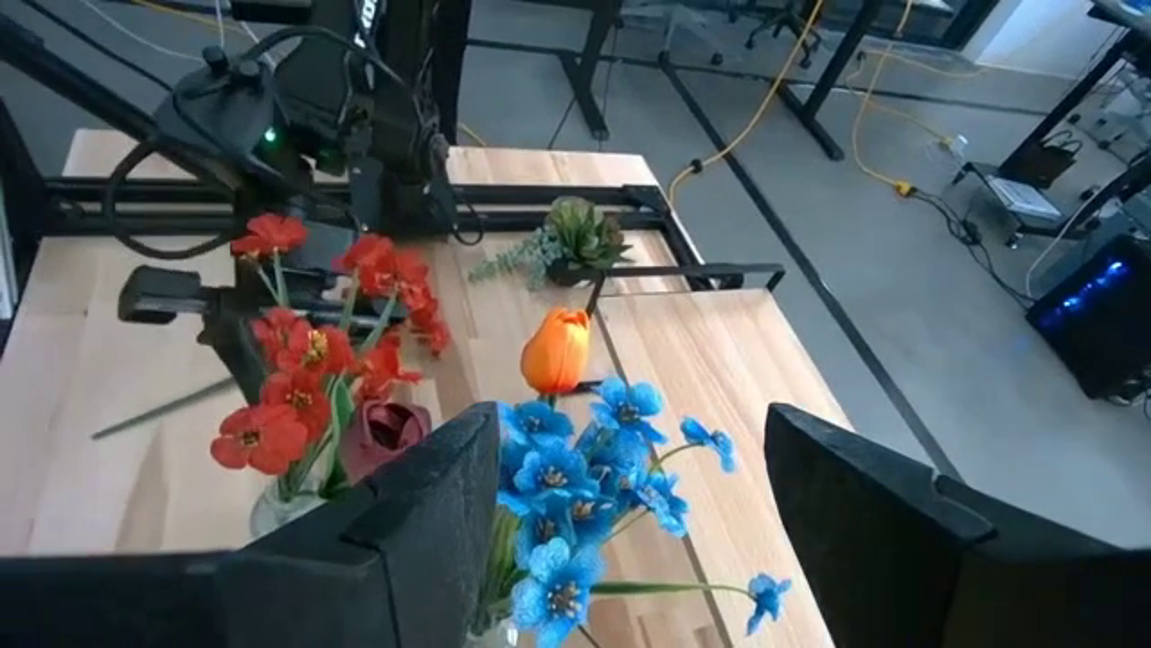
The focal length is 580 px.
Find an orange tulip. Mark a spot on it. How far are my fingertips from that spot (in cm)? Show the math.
Where the fingertips would meet: pixel (644, 422), depth: about 10.9 cm
Orange tulip: pixel (553, 360), depth: about 28.4 cm
Ahead = object depth - fingertip depth = 28.4 - 10.9 = 17.5 cm
Right of the fingertips: about -2.8 cm
Down from the fingertips: about 0.0 cm
Straight-line distance = sqrt(ahead^2 + right^2 + down^2) = sqrt(17.5^2 + (-2.8)^2 + 0.0^2) = 17.7 cm
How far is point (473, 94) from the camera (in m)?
2.60
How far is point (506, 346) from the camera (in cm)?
66.0
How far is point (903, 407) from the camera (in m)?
2.04
